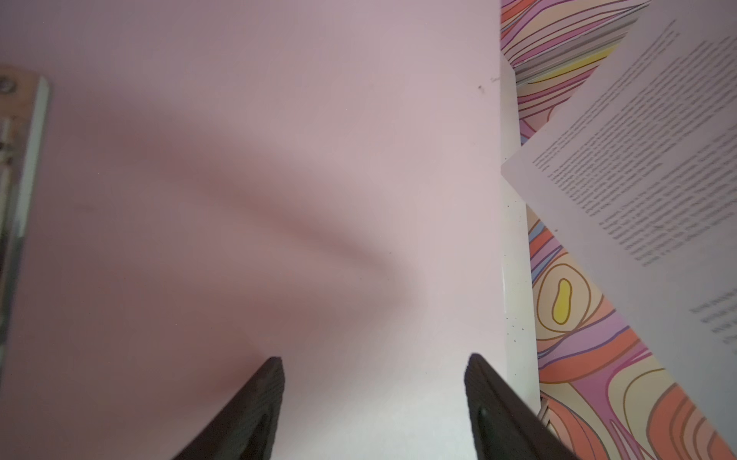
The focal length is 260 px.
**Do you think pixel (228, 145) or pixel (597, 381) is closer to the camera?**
Looks like pixel (228, 145).

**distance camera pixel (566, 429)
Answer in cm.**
Around 56.0 centimetres.

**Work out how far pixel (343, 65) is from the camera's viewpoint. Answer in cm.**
Approximately 13.0 centimetres.

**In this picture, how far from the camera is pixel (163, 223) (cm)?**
About 8.8 centimetres from the camera.

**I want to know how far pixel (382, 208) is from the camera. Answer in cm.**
I'd say 13.8 centimetres.

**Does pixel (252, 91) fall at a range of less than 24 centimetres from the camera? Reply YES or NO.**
YES.

